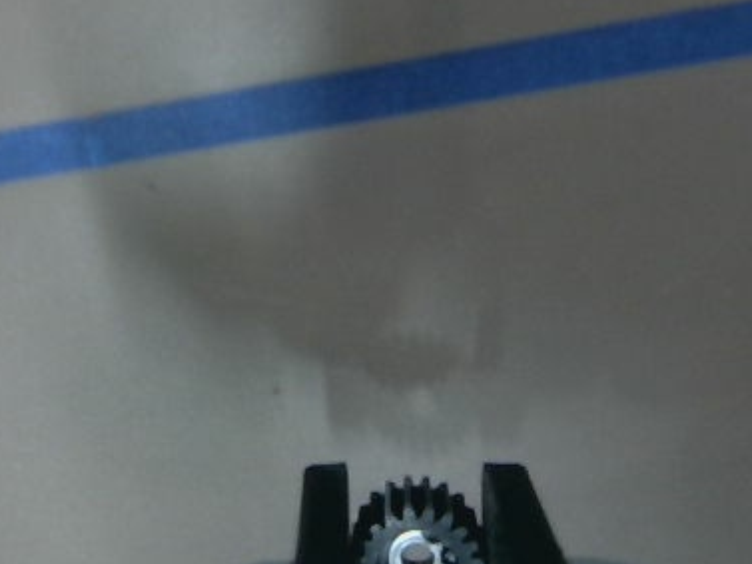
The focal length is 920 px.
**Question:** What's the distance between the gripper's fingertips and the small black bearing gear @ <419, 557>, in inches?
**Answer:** 0.3 inches

